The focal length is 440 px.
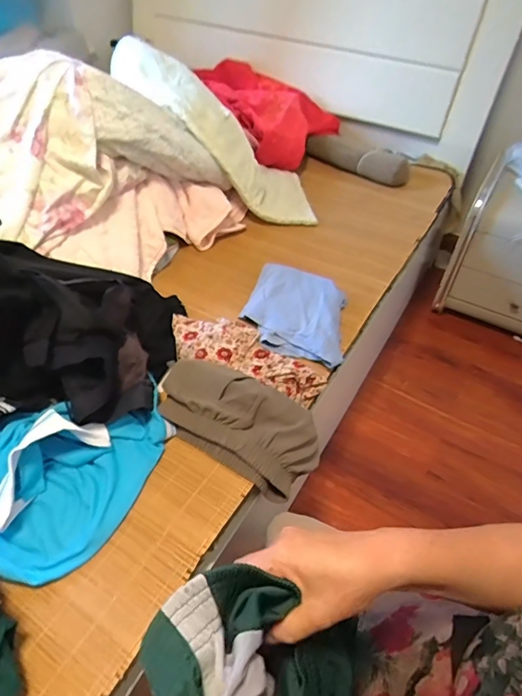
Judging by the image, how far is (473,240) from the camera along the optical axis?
1504mm

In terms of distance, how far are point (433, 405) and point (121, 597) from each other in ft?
3.64

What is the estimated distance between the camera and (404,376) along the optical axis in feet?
4.90

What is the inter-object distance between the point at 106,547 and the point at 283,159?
4.188ft

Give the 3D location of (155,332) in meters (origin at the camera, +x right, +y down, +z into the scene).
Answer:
(-0.219, -0.032, 0.917)

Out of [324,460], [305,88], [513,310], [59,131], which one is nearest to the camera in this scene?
[59,131]

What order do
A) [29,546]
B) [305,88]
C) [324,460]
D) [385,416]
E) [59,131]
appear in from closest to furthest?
[29,546] → [59,131] → [324,460] → [385,416] → [305,88]

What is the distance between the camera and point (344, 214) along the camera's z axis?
142.5 centimetres

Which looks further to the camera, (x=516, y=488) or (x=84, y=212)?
(x=516, y=488)

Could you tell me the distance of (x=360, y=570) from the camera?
34.2 centimetres

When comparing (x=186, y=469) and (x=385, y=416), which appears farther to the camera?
(x=385, y=416)

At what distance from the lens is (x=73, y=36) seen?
1542mm

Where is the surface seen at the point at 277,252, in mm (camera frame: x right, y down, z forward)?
(46, -270, 1245)

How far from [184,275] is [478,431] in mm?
1001

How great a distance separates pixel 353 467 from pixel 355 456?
3.7 centimetres

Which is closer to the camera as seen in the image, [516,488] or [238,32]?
[516,488]

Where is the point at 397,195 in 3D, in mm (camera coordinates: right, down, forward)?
(468, -525, 1520)

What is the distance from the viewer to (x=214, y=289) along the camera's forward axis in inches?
43.85

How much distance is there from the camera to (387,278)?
3.858 ft

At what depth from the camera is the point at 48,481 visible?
2.391 feet

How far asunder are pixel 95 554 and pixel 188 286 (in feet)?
2.09

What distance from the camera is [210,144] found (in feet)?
4.08

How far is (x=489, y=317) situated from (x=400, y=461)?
0.69 metres
